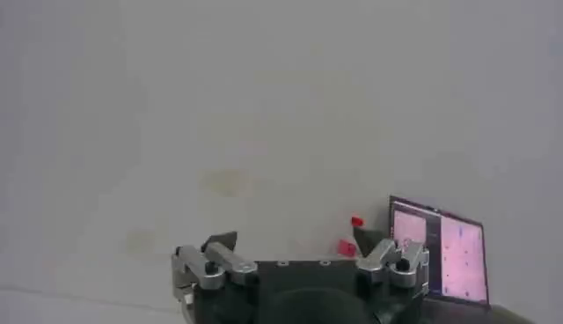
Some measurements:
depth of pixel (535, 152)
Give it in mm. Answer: 907 mm
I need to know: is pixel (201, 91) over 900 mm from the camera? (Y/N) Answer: N
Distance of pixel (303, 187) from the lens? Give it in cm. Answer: 72.2 cm
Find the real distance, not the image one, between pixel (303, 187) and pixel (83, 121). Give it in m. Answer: 0.514 m
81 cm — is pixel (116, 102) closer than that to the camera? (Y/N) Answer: Y
